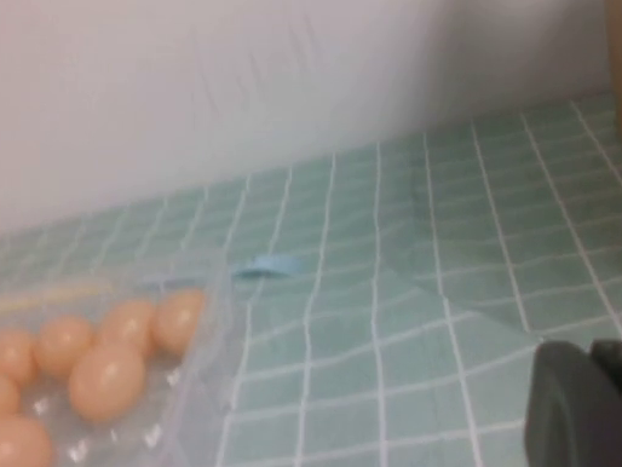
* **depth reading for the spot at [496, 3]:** 641 mm
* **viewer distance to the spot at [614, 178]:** 544 mm
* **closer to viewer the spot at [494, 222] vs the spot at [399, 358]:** the spot at [399, 358]
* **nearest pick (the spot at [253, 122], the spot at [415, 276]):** the spot at [415, 276]
